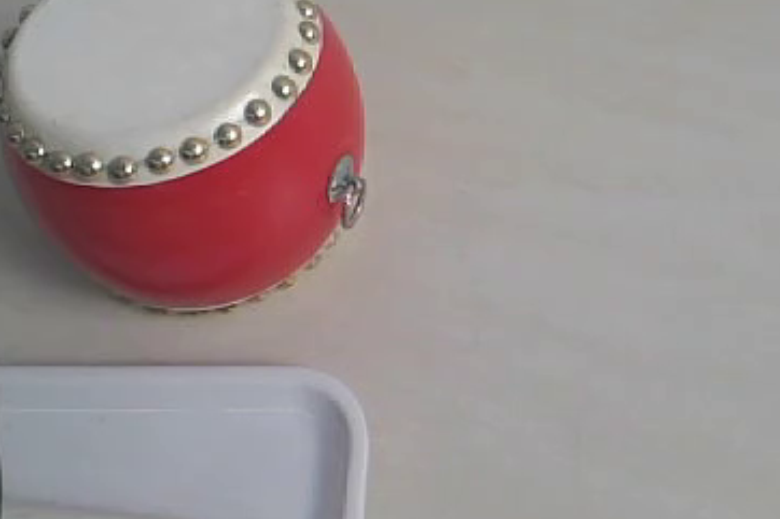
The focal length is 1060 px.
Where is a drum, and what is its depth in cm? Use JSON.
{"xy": [177, 104], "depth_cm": 36.7}
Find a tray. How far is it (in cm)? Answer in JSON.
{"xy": [240, 449], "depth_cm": 39.4}
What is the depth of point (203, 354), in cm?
42.3
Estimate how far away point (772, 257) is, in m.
0.422
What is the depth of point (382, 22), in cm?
53.8
